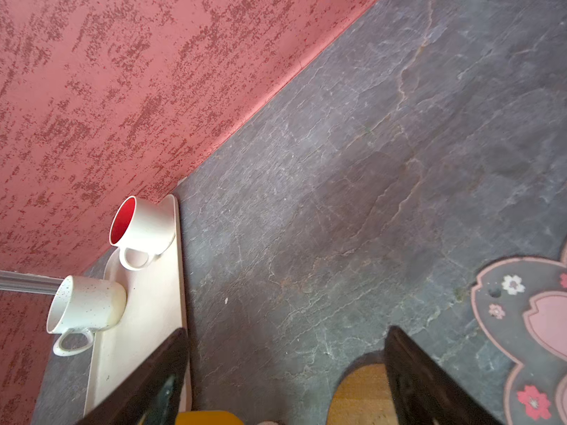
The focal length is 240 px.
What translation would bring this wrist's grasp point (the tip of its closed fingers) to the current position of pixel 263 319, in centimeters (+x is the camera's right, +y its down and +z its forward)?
(-2.2, 6.7, 18.3)

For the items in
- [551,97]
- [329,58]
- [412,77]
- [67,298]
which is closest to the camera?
[551,97]

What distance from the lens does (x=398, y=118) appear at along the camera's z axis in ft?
0.853

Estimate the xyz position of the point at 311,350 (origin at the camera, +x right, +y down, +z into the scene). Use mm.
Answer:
(27, 124, 235)

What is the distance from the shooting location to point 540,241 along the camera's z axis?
16.6 centimetres

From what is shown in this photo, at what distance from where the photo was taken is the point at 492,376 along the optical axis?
159 mm

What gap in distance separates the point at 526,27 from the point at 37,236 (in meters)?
0.929

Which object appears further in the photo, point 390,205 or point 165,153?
point 165,153

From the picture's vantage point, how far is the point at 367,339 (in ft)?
0.688

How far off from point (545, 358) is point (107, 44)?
1.771 feet

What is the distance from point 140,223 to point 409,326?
0.404 meters

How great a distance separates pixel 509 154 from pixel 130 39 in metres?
0.462

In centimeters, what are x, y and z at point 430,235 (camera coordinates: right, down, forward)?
(12.6, 1.8, 20.7)

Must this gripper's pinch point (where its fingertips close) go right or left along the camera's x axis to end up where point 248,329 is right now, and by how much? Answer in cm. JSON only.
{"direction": "left", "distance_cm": 4.0}

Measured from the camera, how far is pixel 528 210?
0.572 ft

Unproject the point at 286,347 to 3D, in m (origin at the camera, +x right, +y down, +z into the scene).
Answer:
(0.003, 0.131, 0.251)

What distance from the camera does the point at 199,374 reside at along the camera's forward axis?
1.013 feet

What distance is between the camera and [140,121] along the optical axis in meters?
0.424

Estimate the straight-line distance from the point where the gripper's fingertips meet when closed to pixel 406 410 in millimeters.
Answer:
47

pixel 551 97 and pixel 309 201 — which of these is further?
pixel 309 201

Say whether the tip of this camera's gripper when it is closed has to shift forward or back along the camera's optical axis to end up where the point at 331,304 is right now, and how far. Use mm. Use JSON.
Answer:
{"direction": "forward", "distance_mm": 143}

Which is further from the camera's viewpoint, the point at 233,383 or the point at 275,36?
the point at 275,36

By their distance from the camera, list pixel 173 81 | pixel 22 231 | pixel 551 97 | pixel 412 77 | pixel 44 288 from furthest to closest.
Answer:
pixel 44 288 > pixel 22 231 > pixel 173 81 > pixel 412 77 > pixel 551 97

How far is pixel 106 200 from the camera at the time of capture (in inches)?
21.62

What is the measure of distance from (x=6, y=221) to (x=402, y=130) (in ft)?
2.615

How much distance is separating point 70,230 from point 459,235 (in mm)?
788

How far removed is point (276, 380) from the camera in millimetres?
246
